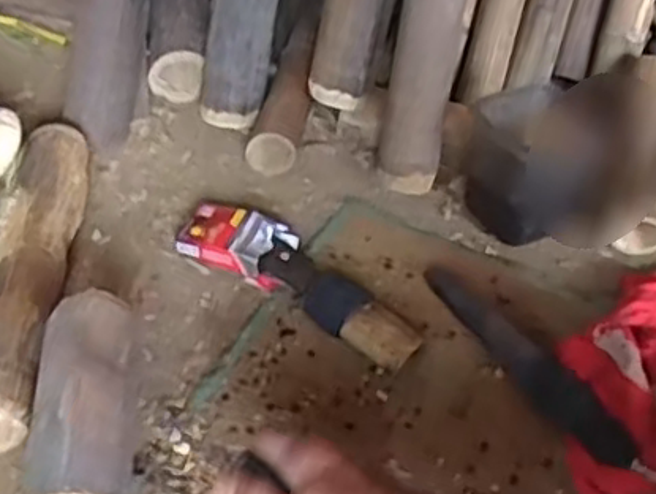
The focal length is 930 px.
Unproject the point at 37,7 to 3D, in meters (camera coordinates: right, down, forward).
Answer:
(-0.366, -0.302, 1.152)

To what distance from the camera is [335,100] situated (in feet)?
3.225

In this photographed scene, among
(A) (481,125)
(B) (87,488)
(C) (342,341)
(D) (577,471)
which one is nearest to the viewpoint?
(B) (87,488)

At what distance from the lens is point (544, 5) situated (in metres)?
1.053

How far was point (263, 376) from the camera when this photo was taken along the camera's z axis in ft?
2.539

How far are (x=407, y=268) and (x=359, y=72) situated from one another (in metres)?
0.226

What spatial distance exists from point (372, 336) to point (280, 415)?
0.103 metres

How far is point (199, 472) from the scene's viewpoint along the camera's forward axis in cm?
69.9

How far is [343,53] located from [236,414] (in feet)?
1.331

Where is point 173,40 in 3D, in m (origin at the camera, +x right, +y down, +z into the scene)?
(-0.176, -0.234, 1.043)

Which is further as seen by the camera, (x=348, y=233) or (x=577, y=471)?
(x=348, y=233)

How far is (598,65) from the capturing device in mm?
1115

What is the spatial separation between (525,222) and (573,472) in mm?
264

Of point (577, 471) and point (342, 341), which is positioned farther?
point (342, 341)

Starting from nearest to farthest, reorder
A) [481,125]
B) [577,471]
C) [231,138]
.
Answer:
[577,471] → [481,125] → [231,138]

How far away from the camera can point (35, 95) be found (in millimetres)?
1043

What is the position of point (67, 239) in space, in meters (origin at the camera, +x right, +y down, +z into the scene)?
(-0.230, -0.006, 0.811)

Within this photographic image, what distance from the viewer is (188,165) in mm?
979

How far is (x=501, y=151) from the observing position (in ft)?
2.801

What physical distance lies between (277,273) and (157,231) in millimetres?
130

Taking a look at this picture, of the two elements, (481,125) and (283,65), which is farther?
(283,65)

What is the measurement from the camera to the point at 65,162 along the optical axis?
0.870 meters

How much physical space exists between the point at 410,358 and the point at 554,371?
11.8 centimetres
